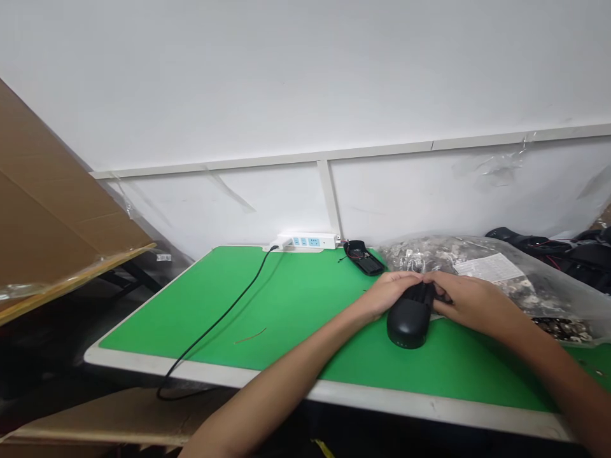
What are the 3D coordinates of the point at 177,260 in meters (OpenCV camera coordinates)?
(-0.549, 0.183, 1.000)

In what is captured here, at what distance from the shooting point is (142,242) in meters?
0.800

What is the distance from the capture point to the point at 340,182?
0.481m

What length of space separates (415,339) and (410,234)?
0.348 metres

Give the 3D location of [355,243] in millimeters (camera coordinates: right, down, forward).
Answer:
(136, 52, 521)

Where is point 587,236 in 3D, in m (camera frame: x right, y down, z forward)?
(0.563, 0.021, 0.310)

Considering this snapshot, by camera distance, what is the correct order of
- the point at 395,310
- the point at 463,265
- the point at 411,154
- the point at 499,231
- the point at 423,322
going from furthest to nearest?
the point at 499,231, the point at 411,154, the point at 463,265, the point at 395,310, the point at 423,322

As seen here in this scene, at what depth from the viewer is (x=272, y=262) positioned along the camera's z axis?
0.591m

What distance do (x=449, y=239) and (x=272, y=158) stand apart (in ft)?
1.511

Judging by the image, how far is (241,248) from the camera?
0.682 m

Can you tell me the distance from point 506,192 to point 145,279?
1.394 metres

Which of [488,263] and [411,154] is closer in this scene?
[488,263]

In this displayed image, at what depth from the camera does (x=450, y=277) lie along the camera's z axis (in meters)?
0.266

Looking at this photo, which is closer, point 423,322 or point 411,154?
point 423,322

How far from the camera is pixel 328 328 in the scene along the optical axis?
29.6cm

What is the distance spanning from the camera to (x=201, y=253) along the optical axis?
87.8 cm

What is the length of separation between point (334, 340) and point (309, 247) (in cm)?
34.0

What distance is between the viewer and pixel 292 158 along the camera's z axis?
45.1 centimetres

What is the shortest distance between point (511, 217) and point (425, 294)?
36.9cm

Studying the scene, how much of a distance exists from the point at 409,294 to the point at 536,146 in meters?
0.422

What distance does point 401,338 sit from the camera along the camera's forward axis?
27.3 centimetres

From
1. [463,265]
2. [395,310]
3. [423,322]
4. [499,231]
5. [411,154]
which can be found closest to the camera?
[423,322]

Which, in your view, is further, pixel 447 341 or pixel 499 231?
pixel 499 231
